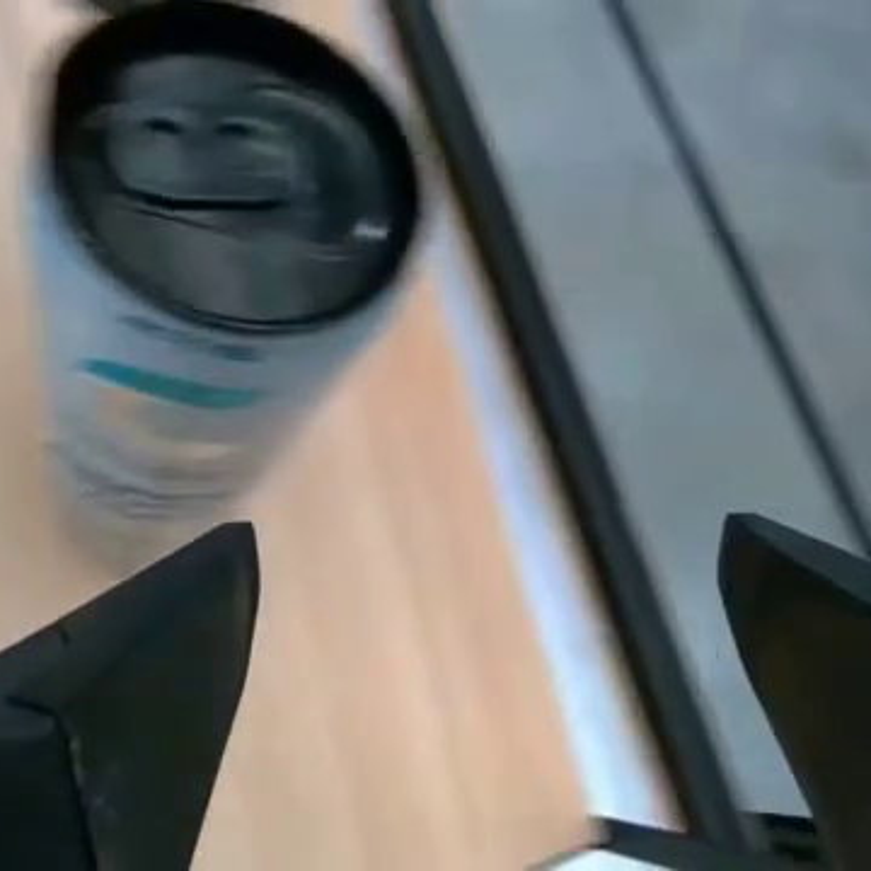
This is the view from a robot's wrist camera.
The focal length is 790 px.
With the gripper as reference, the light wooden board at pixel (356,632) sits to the left.
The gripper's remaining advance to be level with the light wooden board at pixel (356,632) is 0.11 metres.
